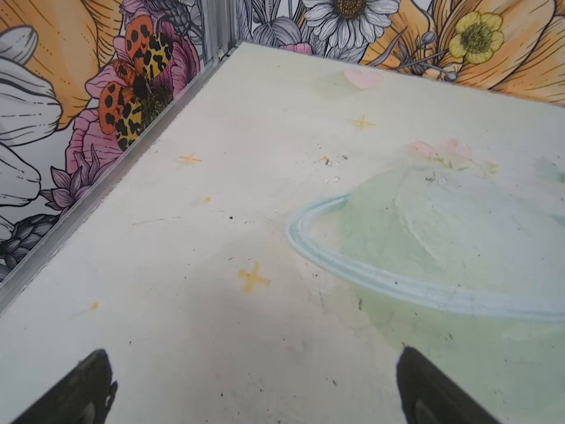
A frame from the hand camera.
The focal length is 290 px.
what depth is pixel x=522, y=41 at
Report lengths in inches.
15.3 inches
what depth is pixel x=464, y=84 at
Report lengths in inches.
17.5 inches
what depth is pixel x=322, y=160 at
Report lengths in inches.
12.0 inches
